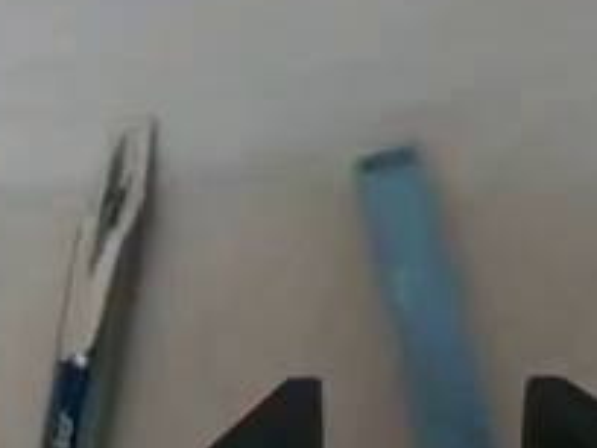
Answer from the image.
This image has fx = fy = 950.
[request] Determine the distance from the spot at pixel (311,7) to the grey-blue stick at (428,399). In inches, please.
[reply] The distance is about 2.0 inches.
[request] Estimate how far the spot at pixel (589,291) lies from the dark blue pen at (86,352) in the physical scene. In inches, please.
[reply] Just about 2.5 inches.
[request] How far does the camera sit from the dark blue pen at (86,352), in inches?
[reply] The depth is 4.7 inches.
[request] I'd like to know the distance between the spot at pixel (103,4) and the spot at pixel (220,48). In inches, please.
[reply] Approximately 0.6 inches.
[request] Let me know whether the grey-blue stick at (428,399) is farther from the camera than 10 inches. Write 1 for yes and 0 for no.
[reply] 0
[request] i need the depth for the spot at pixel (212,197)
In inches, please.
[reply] It's about 4.7 inches away.
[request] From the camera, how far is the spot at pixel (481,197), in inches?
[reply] It's roughly 4.6 inches from the lens.
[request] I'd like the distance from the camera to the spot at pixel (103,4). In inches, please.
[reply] That's 4.7 inches.
